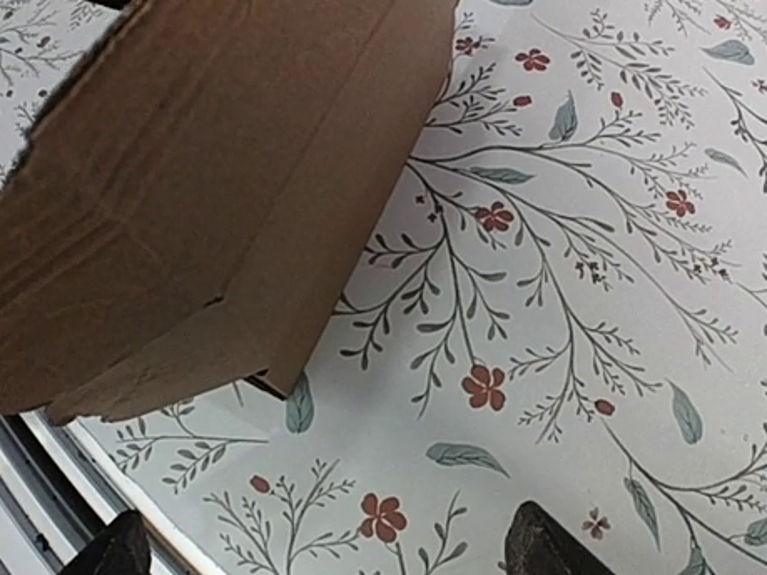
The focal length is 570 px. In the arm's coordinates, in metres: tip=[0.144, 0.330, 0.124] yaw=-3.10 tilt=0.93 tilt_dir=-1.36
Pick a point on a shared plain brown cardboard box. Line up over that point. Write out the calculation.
Shared plain brown cardboard box: at (167, 249)
Going straight down, the gripper lands at: (394, 525)
Error right in the picture ≈ -0.012 m
Error up in the picture ≈ 0.040 m
Picture right, in the arm's axes = (cos(yaw), sin(yaw)) = (cos(-3.10), sin(-3.10)) = (-0.999, -0.042)
Picture up, in the arm's axes = (-sin(yaw), cos(yaw)) = (0.042, -0.999)
Move = error right × picture right + error up × picture up = -0.012 × (-0.999, -0.042) + 0.040 × (0.042, -0.999) = (0.014, -0.039) m
New position = tip + move = (0.144, 0.330) + (0.014, -0.039) = (0.158, 0.291) m
Distance to move = √(0.014² + (-0.039)²) = 0.041 m
Lined up before the move (within 0.02 m)? 0.041 ≥ 0.02, so no
